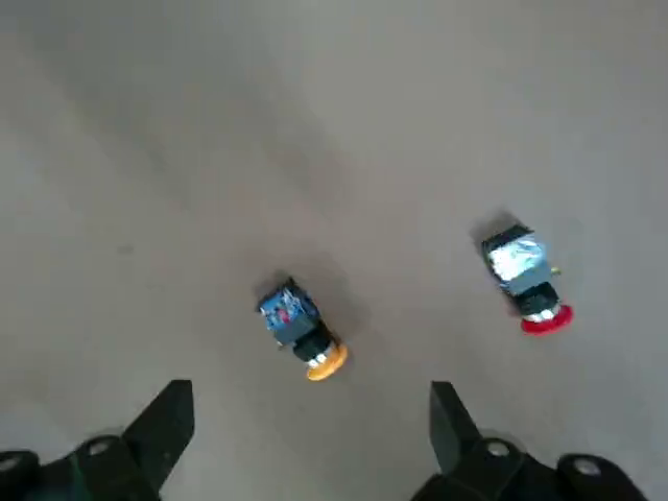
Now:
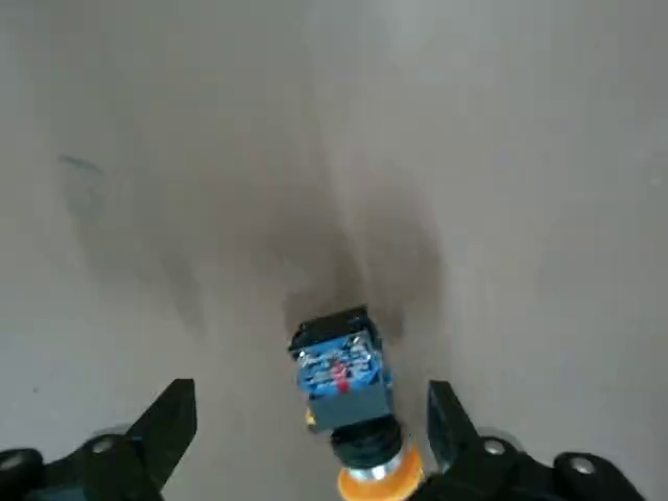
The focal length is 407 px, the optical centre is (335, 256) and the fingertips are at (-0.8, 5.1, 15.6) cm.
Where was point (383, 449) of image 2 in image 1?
[319, 345]
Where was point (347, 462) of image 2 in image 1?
[304, 359]
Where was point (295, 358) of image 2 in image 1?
[260, 312]
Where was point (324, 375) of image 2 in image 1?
[275, 317]
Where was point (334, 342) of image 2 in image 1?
[274, 300]
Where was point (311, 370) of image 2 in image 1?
[269, 317]
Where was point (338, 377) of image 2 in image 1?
[282, 316]
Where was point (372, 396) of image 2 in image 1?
[302, 320]
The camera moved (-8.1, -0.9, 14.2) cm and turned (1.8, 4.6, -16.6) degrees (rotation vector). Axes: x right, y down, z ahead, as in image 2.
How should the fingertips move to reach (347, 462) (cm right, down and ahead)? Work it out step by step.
Match in image 1: (304, 359)
Lens distortion: small
Corrected for the turn = (304, 359) rotated by (-1.8, -4.6, 16.6) degrees = (240, 356)
Disparity in x = 240 - 347 = -107 px
Pixels from centre = 240 - 335 = -95 px
Depth = (focal length * move right - pixels from centre * move ahead) / disparity = (407 * (-8.1) - (-95) * 14.2) / (-107) = (-3296.7 - (-1349)) / (-107) = -1947.7 / (-107) = 18.2 cm
Right of the camera = (x - centre x) * depth / focal length = (347 - 335) * 18.2 / 407 = 0.5 cm
Down from the camera = (y - centre y) * depth / focal length = (462 - 256) * 18.2 / 407 = 9.2 cm
Offset = (right, down, depth) - fingertips = (0.5, 9.2, 18.2) - (-0.8, 5.1, 15.6) = (1.3, 4.1, 2.6) cm
Is that point where the fingertips would close? no
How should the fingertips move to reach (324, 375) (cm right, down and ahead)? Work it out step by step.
Match in image 1: (275, 317)
Lens distortion: small
Corrected for the turn = (275, 317) rotated by (-1.8, -4.6, 16.6) degrees = (224, 306)
Disparity in x = 224 - 324 = -100 px
Pixels from centre = 224 - 335 = -111 px
Depth = (focal length * move right - pixels from centre * move ahead) / disparity = (407 * (-8.1) - (-111) * 14.2) / (-100) = (-3296.7 - (-1576.2)) / (-100) = -1720.5 / (-100) = 17.2 cm
Right of the camera = (x - centre x) * depth / focal length = (324 - 335) * 17.2 / 407 = -0.5 cm
Down from the camera = (y - centre y) * depth / focal length = (375 - 256) * 17.2 / 407 = 5.0 cm
Offset = (right, down, depth) - fingertips = (-0.5, 5.0, 17.2) - (-0.8, 5.1, 15.6) = (0.3, -0.1, 1.6) cm
Is that point where the fingertips would close? no
